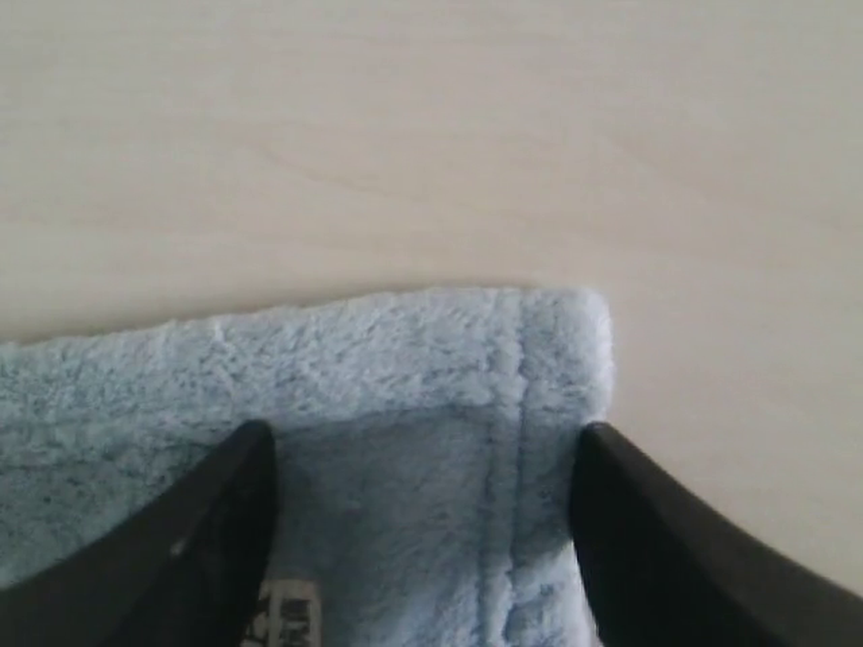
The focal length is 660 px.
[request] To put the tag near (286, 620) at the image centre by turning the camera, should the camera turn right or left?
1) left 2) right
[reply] 1
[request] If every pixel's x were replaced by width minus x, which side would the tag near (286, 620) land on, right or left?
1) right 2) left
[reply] 1
